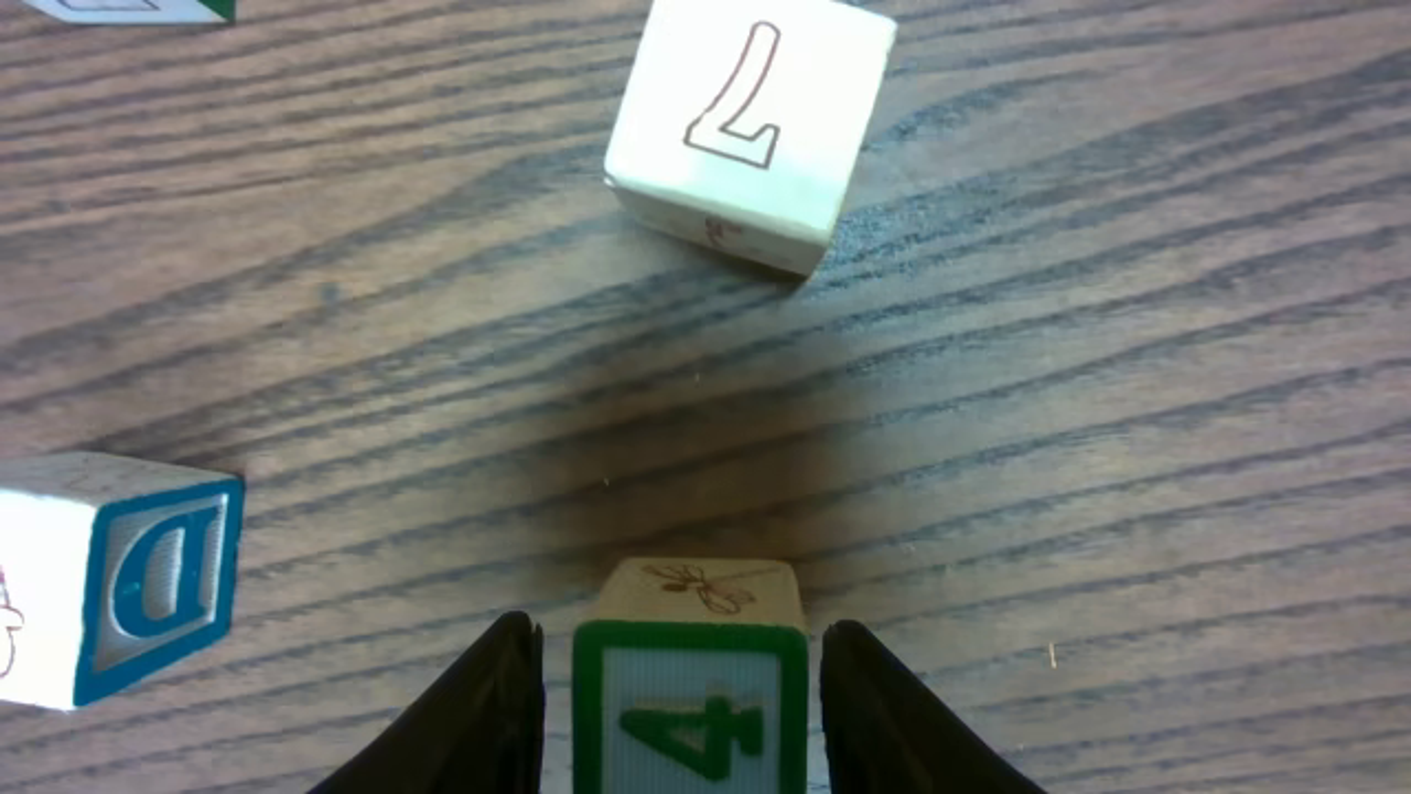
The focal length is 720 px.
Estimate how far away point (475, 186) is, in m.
0.12
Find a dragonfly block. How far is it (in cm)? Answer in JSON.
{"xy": [693, 638], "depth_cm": 7.6}
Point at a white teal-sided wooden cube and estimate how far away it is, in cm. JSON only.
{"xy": [757, 69], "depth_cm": 8.8}
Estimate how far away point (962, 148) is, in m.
0.12
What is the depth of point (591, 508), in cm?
12.2
